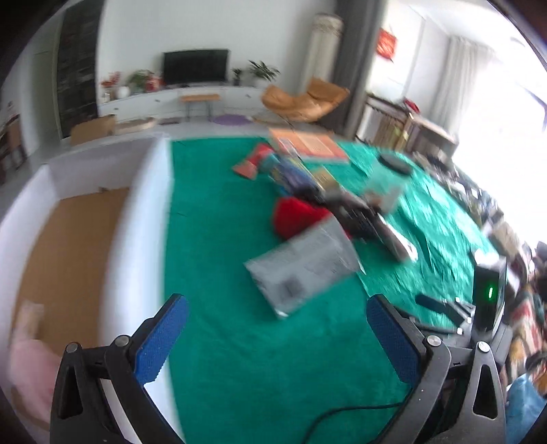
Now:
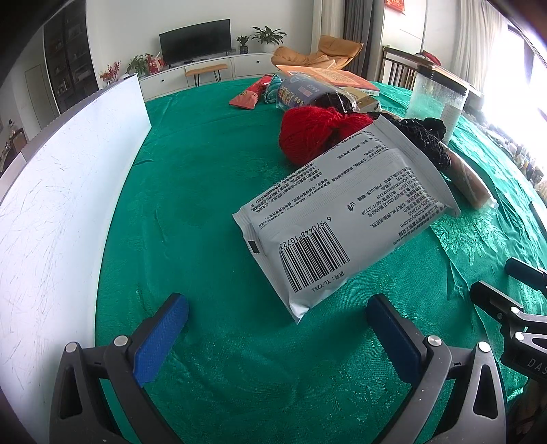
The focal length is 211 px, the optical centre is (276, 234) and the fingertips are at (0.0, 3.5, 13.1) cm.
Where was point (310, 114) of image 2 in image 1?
[292, 206]
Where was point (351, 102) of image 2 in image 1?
[321, 194]
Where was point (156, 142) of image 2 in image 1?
[182, 197]
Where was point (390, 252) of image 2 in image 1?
[329, 290]
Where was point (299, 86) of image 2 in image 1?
[287, 172]
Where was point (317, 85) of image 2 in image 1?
[300, 174]
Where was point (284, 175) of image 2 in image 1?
[275, 242]
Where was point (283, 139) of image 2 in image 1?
[276, 220]
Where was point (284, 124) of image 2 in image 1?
[275, 209]
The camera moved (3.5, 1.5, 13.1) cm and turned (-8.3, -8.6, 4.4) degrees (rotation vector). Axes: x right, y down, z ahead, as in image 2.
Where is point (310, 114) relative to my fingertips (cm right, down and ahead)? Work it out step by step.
In image 1: (292, 206)
Lens distortion: too large to triangulate
Depth by eye: about 14.8 cm
Right of the camera: about 2.7 cm
Down from the camera: about -9.6 cm
Offset = (right, down, depth) - fingertips = (2.7, -9.6, 14.8) - (0.0, 3.5, 13.1) = (2.7, -13.1, 1.7) cm
If I closed now, would that point be between the fingertips? no
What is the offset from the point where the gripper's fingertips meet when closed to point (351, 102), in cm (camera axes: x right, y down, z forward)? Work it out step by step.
In image 1: (321, 194)
Lens distortion: too large to triangulate
Depth by eye: about 18.5 cm
Right of the camera: about 8.1 cm
Down from the camera: about -14.2 cm
Offset = (right, down, depth) - fingertips = (8.1, -14.2, 18.5) - (0.0, 3.5, 13.1) = (8.1, -17.7, 5.4) cm
If I closed now, would that point be between the fingertips? no
